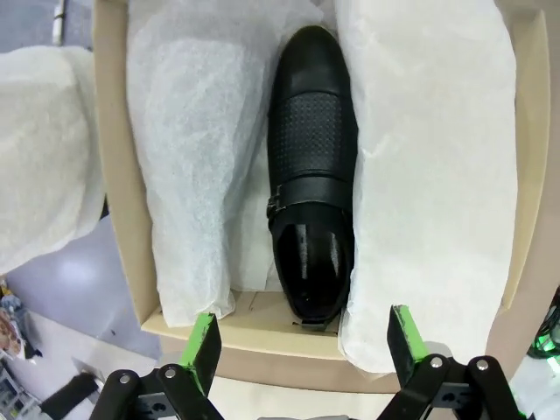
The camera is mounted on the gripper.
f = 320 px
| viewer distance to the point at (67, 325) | 218.6 centimetres |
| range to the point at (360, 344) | 23.6 centimetres |
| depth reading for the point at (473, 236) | 21.0 centimetres |
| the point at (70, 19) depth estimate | 119.5 centimetres |
